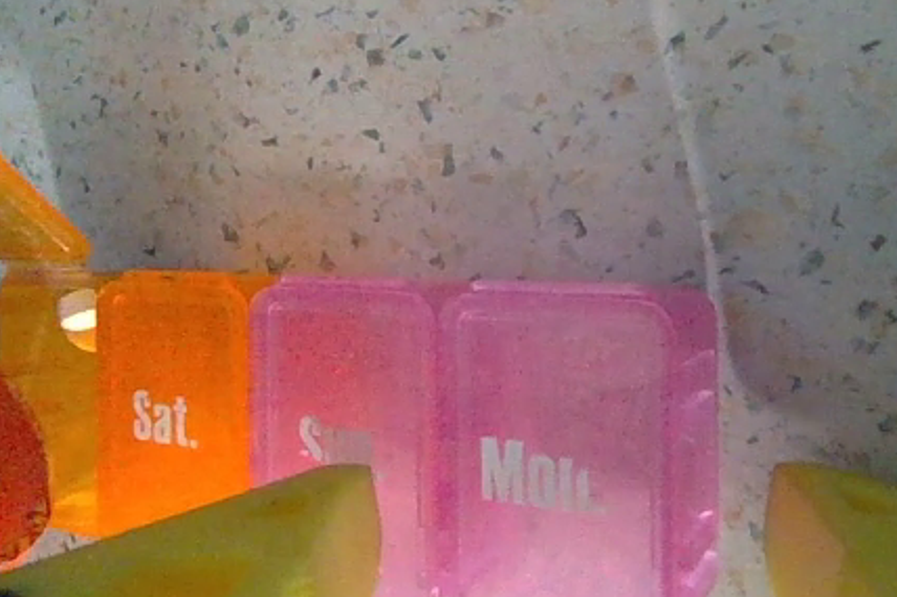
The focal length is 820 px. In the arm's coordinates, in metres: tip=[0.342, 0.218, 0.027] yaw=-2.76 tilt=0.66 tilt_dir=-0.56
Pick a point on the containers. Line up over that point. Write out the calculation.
Containers: pixel (514, 466)
Where the gripper would land: (570, 505)
Offset right in the picture ≈ -0.004 m
Offset up in the picture ≈ 0.005 m
Picture right, in the arm's axes = (cos(yaw), sin(yaw)) = (cos(-2.76), sin(-2.76)) = (-0.928, -0.372)
Picture up, in the arm's axes = (-sin(yaw), cos(yaw)) = (0.372, -0.928)
Move = offset right × picture right + offset up × picture up = -0.004 × (-0.928, -0.372) + 0.005 × (0.372, -0.928) = (0.006, -0.003) m
Target = tip + move = (0.342, 0.218) + (0.006, -0.003) = (0.348, 0.215) m
Distance to move = √(0.006² + (-0.003)²) = 0.007 m
Already lined up (within 0.02 m)? 0.007 < 0.02, so yes
